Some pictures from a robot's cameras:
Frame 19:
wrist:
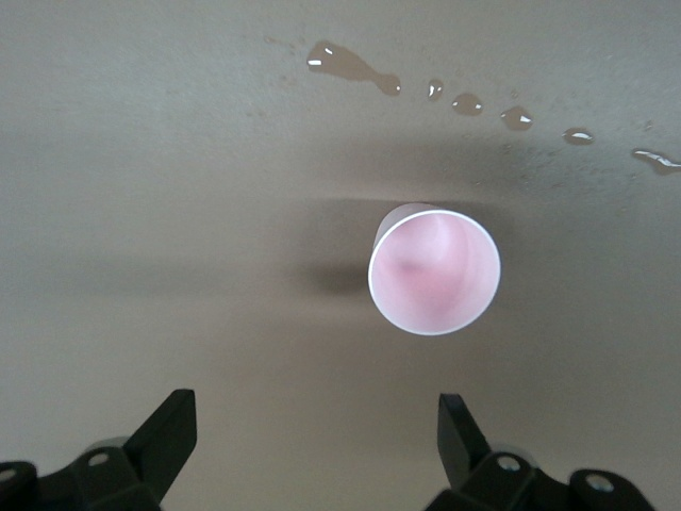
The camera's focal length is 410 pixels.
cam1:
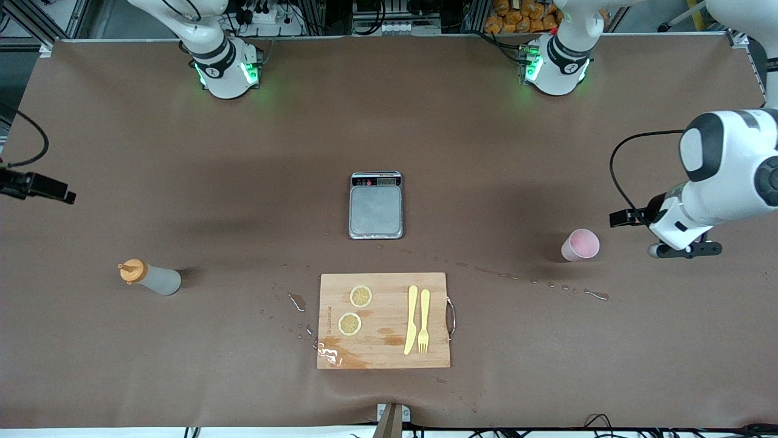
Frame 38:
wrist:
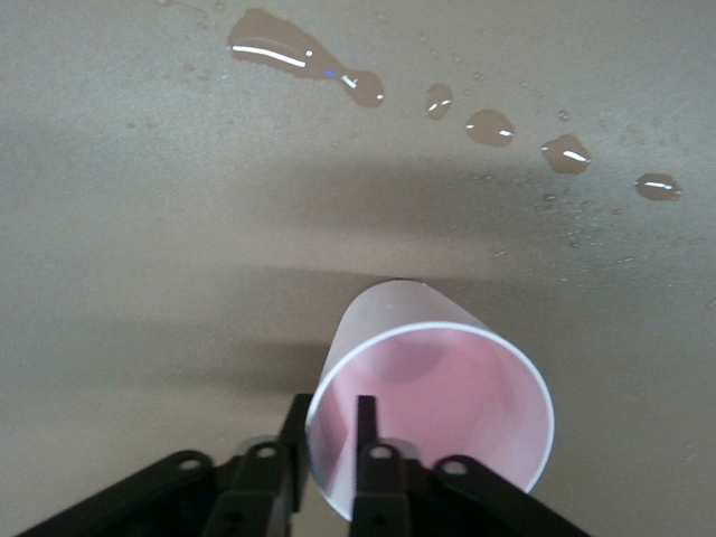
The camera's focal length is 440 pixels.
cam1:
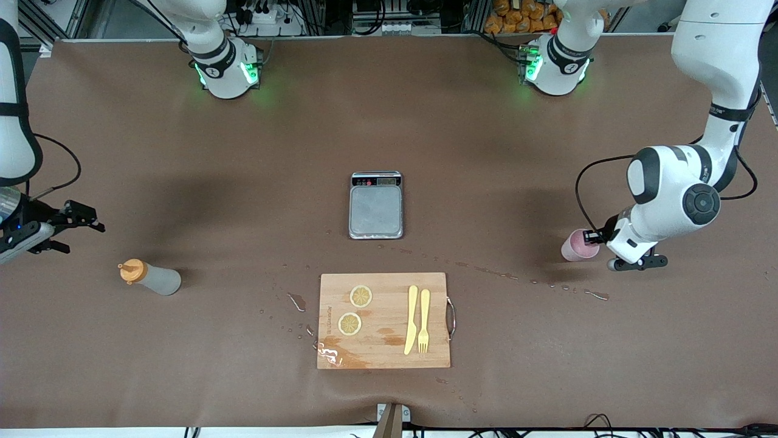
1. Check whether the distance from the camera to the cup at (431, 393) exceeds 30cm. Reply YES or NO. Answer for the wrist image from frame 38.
NO
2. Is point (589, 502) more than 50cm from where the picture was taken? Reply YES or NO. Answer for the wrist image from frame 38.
NO
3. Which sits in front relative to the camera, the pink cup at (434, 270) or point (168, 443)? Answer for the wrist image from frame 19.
point (168, 443)
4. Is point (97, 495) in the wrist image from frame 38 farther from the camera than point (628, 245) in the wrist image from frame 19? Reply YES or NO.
NO
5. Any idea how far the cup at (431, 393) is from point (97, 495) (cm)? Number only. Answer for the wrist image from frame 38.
13.7
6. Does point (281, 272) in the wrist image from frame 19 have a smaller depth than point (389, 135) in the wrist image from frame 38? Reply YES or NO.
NO
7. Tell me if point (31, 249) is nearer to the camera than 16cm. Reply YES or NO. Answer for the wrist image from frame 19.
NO
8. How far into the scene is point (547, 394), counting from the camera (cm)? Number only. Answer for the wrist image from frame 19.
36.3
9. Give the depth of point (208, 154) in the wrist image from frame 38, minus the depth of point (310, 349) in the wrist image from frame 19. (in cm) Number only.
-16.2
